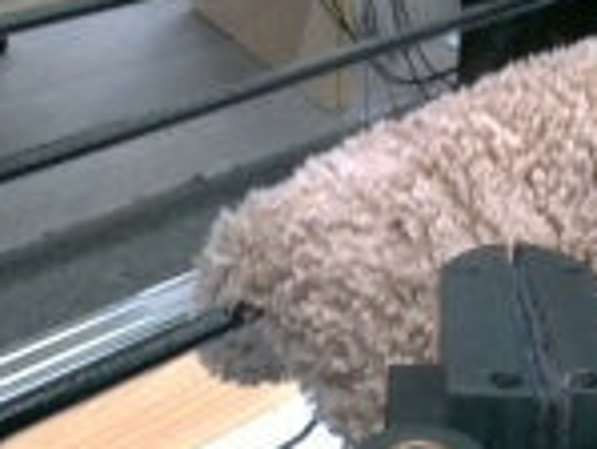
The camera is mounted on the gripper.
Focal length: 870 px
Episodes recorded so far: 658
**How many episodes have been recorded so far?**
A total of 658 episodes have been recorded so far.

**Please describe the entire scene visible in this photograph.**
A fluffy, pinkish-beige object with a curly texture extends in from the right side, with dark gripper parts in front of it at the lower right. Dark and metallic bars run diagonally across the view, and a light wood-coloured surface is visible at the bottom. In the background there are a grey floor, a light wooden panel and some dark cables.

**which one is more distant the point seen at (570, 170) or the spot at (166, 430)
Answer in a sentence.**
The spot at (166, 430), it's more distant.

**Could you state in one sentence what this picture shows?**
The picture shows a fluffy, pinkish-beige object beside a dark gripper, with diagonal bars and a grey floor behind it.

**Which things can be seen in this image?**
A fluffy beige object, dark gripper parts, dark and metallic bars, a light wood-coloured surface, a wooden panel, cables and a grey floor are visible.

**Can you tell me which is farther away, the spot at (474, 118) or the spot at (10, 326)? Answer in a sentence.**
The spot at (10, 326) is further away.

